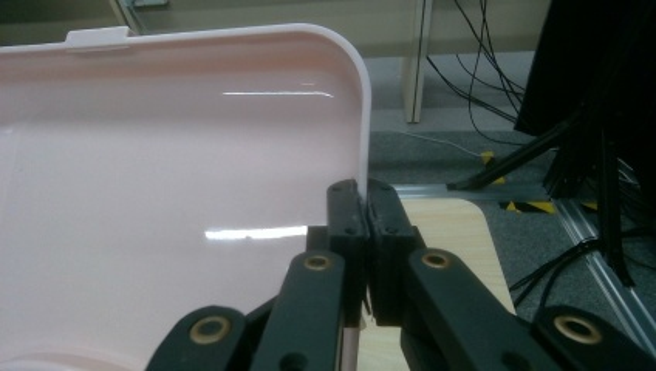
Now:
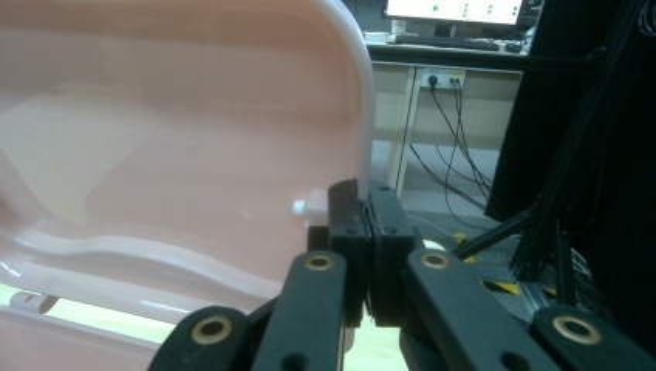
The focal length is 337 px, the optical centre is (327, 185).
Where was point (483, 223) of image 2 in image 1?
[513, 137]
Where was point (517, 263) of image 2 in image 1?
[552, 179]
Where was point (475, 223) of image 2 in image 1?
[504, 138]
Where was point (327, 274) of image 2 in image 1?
on the gripper
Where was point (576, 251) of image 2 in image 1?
[622, 160]
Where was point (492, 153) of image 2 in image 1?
[525, 56]
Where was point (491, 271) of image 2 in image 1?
[522, 190]
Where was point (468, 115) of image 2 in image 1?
[494, 12]
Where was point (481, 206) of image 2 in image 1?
[511, 118]
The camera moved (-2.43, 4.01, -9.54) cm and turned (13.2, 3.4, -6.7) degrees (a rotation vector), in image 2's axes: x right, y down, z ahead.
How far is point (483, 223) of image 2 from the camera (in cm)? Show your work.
Match in image 1: (513, 137)
Lens distortion: small
With the camera's turn undone = (513, 137) rotated by (-13.2, -3.4, 6.7) degrees = (488, 235)
Parallax in y = 235 - 223 = 12 px
Pixels from centre = 235 - 185 = 50 px
Depth = (focal length · move down - pixels from centre · move ahead) / parallax = (337 · 4.01 - 50 · (-9.54)) / 12 = (1351.37 - (-477)) / 12 = 1828.37 / 12 = 152.4 cm
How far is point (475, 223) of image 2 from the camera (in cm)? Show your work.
Match in image 1: (504, 138)
Lens distortion: small
With the camera's turn undone = (504, 138) rotated by (-13.2, -3.4, 6.7) degrees = (479, 235)
Parallax in y = 235 - 223 = 12 px
Pixels from centre = 235 - 185 = 50 px
Depth = (focal length · move down - pixels from centre · move ahead) / parallax = (337 · 4.01 - 50 · (-9.54)) / 12 = (1351.37 - (-477)) / 12 = 1828.37 / 12 = 152.4 cm
